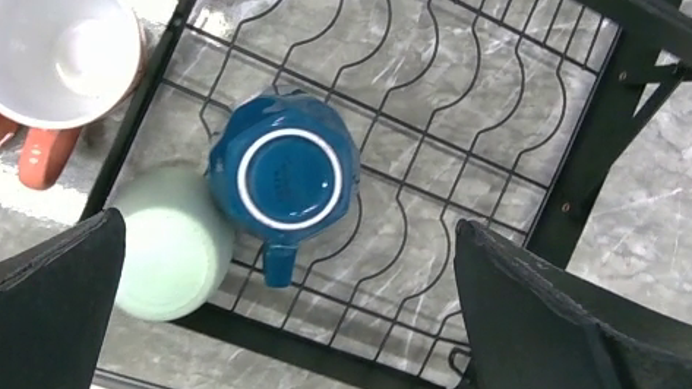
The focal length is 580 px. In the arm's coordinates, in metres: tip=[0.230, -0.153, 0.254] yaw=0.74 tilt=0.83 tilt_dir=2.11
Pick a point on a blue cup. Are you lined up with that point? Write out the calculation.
Blue cup: pixel (286, 154)
Where the gripper would land if lowered vertically: (246, 183)
Offset right in the image ≈ 0.018 m
Offset up in the image ≈ 0.014 m
Image right, in the arm's axes = (cos(yaw), sin(yaw)) = (cos(0.74), sin(0.74)) = (0.738, 0.674)
Image up, in the arm's axes = (-sin(yaw), cos(yaw)) = (-0.674, 0.738)
Move = offset right × image right + offset up × image up = 0.018 × (0.738, 0.674) + 0.014 × (-0.674, 0.738) = (0.004, 0.022) m
New position = tip + move = (0.230, -0.153) + (0.004, 0.022) = (0.234, -0.131) m
Distance to move = √(0.004² + 0.022²) = 0.022 m
Lined up (within 0.02 m)? 0.022 ≥ 0.02, so no
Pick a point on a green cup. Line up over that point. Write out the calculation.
Green cup: pixel (182, 239)
Where the gripper would land if lowered vertically: (246, 183)
Offset right in the image ≈ -0.029 m
Offset up in the image ≈ -0.025 m
Image right, in the arm's axes = (cos(yaw), sin(yaw)) = (cos(0.74), sin(0.74)) = (0.738, 0.674)
Image up, in the arm's axes = (-sin(yaw), cos(yaw)) = (-0.674, 0.738)
Move = offset right × image right + offset up × image up = -0.029 × (0.738, 0.674) + (-0.025) × (-0.674, 0.738) = (-0.005, -0.038) m
New position = tip + move = (0.230, -0.153) + (-0.005, -0.038) = (0.225, -0.191) m
Distance to move = √((-0.005)² + (-0.038)²) = 0.038 m
Lined up before the move (within 0.02 m)? 0.038 ≥ 0.02, so no
